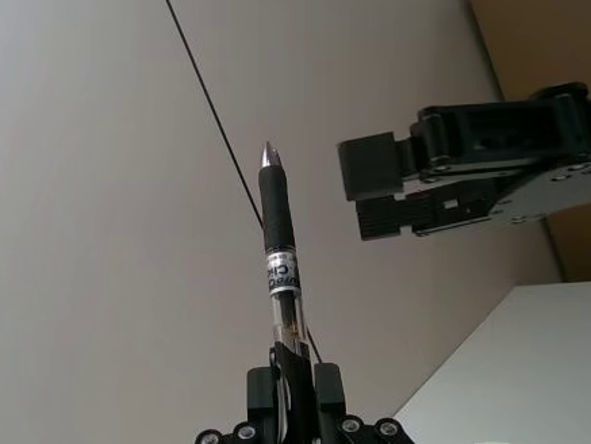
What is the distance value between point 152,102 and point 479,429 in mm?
484

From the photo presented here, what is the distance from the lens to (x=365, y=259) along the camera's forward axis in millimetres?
677

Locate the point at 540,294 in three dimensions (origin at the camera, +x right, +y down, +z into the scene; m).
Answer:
(0.372, 0.110, 0.829)

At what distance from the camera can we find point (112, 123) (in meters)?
0.491

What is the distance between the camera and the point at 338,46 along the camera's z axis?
2.286ft

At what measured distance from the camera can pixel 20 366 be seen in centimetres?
41.4

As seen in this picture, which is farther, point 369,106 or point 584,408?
point 369,106

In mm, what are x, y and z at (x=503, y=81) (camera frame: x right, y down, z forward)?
(346, -234, 893)

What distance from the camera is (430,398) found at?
67.1 centimetres

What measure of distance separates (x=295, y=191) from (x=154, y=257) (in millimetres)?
192

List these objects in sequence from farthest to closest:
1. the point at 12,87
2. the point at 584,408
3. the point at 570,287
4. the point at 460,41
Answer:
the point at 460,41
the point at 570,287
the point at 584,408
the point at 12,87

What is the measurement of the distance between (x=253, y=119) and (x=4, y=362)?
344 millimetres

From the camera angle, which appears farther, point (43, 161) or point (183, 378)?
point (183, 378)

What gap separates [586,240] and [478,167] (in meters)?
0.840

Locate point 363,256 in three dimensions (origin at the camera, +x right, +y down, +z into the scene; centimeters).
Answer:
(8.4, 4.3, 67.4)

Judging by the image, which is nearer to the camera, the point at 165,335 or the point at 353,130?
the point at 165,335

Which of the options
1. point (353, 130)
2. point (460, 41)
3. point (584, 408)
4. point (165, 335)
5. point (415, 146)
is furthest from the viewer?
point (460, 41)

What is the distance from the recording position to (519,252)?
90.9 cm

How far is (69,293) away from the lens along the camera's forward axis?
0.445m

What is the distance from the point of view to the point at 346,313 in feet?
2.114

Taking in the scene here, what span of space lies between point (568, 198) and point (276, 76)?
467mm

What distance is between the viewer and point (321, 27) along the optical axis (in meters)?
0.681

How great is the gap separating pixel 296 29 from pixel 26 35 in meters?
0.323
